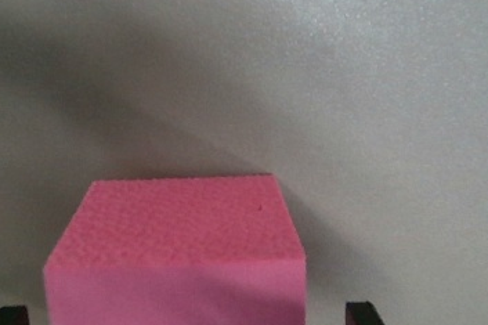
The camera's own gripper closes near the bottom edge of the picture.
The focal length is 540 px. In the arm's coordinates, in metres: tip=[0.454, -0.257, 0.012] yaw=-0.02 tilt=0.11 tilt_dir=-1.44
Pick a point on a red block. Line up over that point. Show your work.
Red block: at (179, 314)
Where the gripper would land: (189, 310)
Offset right in the picture ~ 0.000 m
Offset up in the picture ~ 0.025 m
Picture right, in the arm's axes = (cos(yaw), sin(yaw)) = (cos(-0.02), sin(-0.02)) = (1.000, -0.020)
Picture up, in the arm's axes = (-sin(yaw), cos(yaw)) = (0.020, 1.000)
Move = offset right * picture right + offset up * picture up = 0.000 * (1.000, -0.020) + 0.025 * (0.020, 1.000) = (0.001, 0.025) m
Target = tip + move = (0.454, -0.257) + (0.001, 0.025) = (0.455, -0.232) m
Length of the move = sqrt(0.001**2 + 0.025**2) = 0.025 m
Lined up before the move (within 0.02 m)? 0.025 >= 0.02, so no
